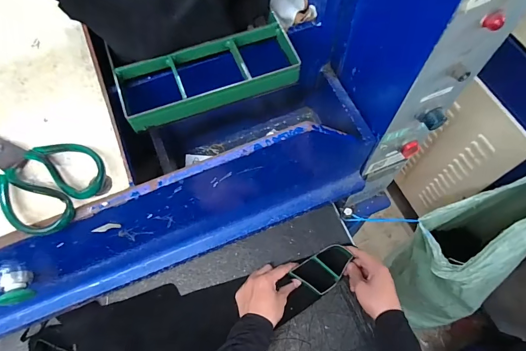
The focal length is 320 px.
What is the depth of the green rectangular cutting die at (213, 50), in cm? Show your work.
Edges: (120, 104), (294, 48)
Actual size ≈ 21.3 cm
Size in the image = sqrt((294 - 120)^2 + (104 - 48)^2) = 183 px
Distance = focal length * actual size / size in the image = 320 * 21.3 / 183 = 37.2 cm
